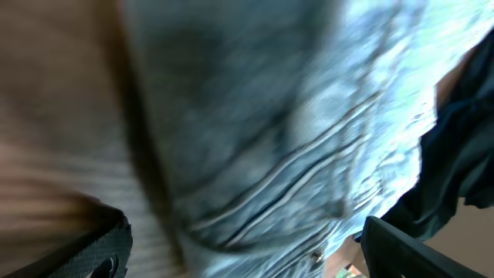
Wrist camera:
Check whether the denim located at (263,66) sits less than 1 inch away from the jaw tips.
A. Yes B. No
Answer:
B
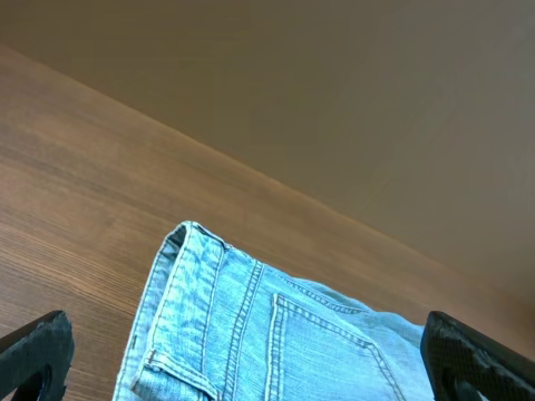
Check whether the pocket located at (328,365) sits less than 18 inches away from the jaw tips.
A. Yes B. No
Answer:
A
